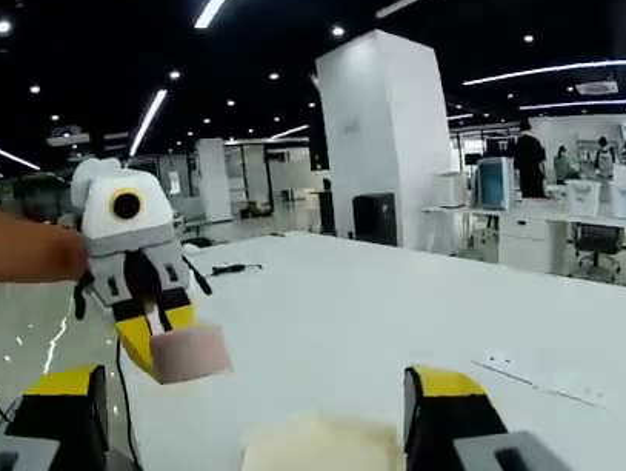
Of the point at column 425, row 211 and the point at column 503, row 173, which has the smaller depth?
Answer: point at column 503, row 173
Range to the point at column 189, row 36 in feet? Number only.
Answer: 9.0
In terms of distance to the camera, which is greater: the point at column 514, row 68 or the point at column 460, row 17?
Answer: point at column 514, row 68
